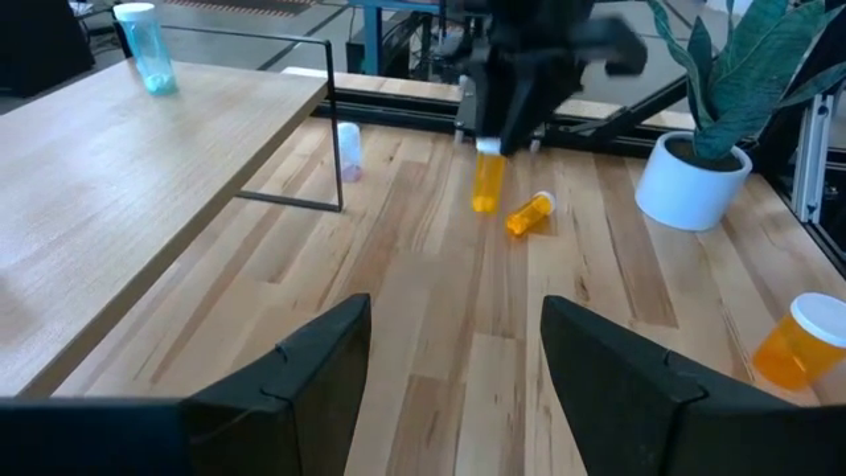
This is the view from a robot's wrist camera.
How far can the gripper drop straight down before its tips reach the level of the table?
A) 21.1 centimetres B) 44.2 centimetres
A)
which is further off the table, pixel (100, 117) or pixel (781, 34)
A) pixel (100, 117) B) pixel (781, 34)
B)
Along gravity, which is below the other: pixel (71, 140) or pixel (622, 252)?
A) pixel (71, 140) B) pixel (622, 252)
B)
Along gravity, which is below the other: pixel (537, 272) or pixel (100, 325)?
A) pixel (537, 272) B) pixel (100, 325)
A)
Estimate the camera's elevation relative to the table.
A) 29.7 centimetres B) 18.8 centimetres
A)
